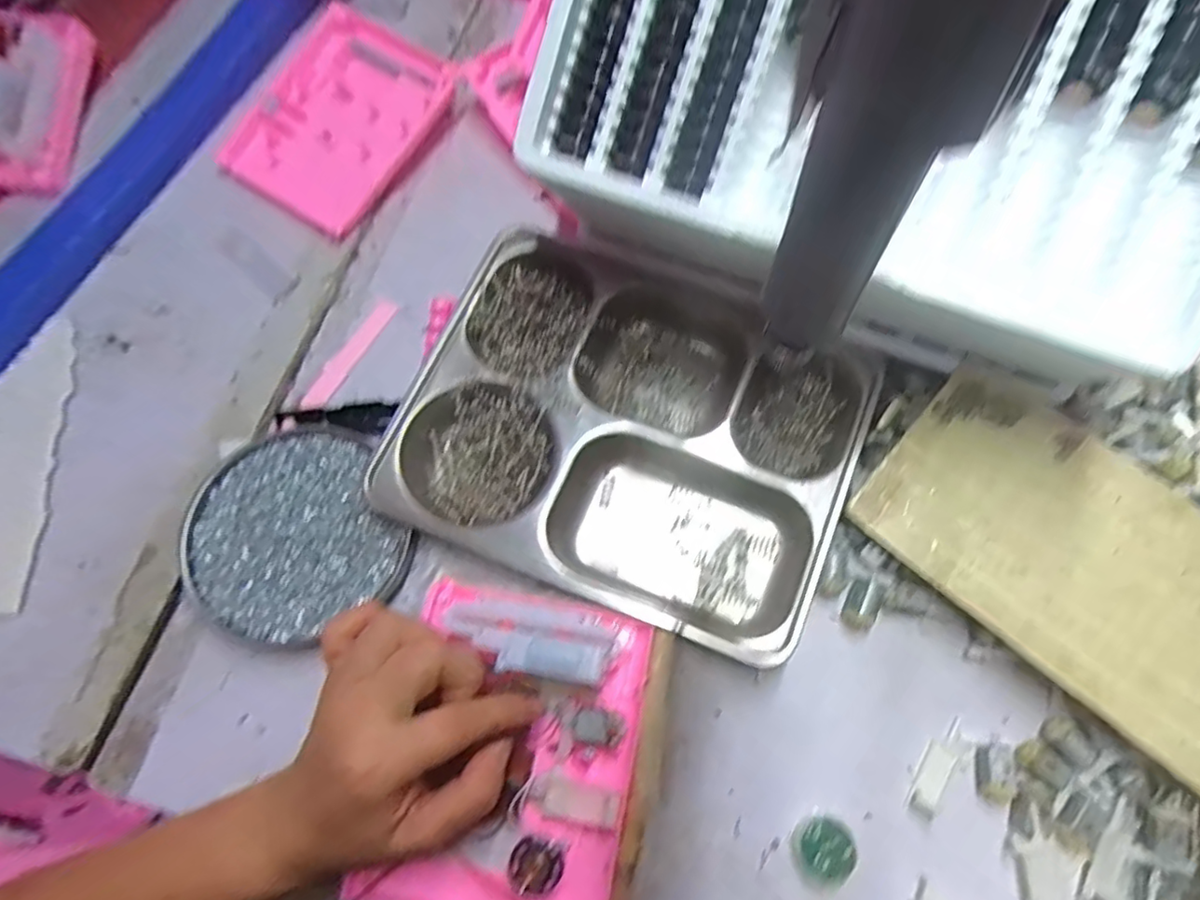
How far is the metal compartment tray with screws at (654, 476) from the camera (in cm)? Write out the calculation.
Edges: (426, 360), (835, 523)
True size ≈ 28.9 cm
Apparent size = √((835 − 426)² + (523 − 360)²) = 440 px
Focal length ≈ 610 px
Distance from the camera = focal length × true size / apparent size = 610 × 28.9 / 440 = 40.1 cm
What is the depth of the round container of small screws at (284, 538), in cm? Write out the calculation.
Edges: (180, 538), (417, 538)
True size ≈ 14.8 cm
Apparent size = 417 − 180 = 237 px
Distance from the camera = focal length × true size / apparent size = 610 × 14.8 / 237 = 38.1 cm
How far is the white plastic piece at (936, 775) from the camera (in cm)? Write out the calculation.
Edges: (948, 742), (917, 813)
True size ≈ 4.6 cm
Apparent size = √((948 − 917)² + (813 − 742)²) = 77 px
Distance from the camera = focal length × true size / apparent size = 610 × 4.6 / 77 = 36.4 cm
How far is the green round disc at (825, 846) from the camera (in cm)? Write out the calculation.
Edges: (825, 814), (825, 887)
True size ≈ 4.1 cm
Apparent size = 887 − 814 = 73 px
Distance from the camera = focal length × true size / apparent size = 610 × 4.1 / 73 = 34.3 cm
